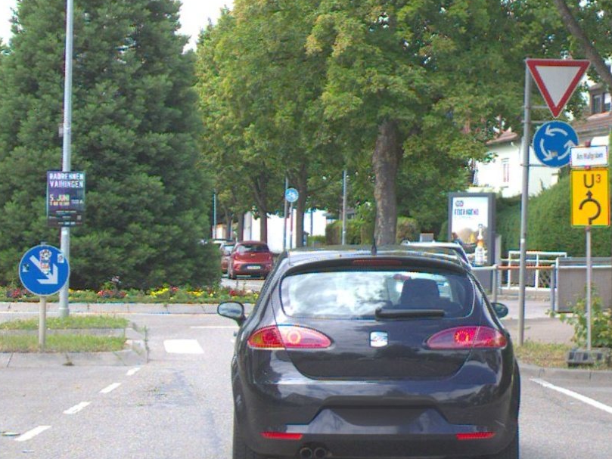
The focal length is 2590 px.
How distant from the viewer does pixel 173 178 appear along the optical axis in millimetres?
53183

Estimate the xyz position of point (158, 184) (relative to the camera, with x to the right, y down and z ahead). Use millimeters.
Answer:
(-3021, -930, 53169)

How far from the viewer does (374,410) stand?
14.6 metres

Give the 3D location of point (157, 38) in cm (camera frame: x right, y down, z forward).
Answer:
(-313, -399, 5476)

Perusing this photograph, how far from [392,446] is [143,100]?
39.5 metres

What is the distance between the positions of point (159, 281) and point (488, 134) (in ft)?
73.8

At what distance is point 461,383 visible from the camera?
1469 centimetres

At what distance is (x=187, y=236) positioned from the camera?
53.4 metres

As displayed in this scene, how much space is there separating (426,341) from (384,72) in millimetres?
58837

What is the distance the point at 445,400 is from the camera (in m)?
14.7

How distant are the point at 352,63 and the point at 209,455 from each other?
57340 millimetres

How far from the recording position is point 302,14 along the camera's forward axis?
76304mm

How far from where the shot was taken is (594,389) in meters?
25.9

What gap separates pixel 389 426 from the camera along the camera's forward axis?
574 inches

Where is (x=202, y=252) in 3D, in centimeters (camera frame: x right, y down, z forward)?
(-215, 47, 5375)

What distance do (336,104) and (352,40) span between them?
296 centimetres

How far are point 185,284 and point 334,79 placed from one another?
23698 mm

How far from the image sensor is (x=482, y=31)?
76555mm
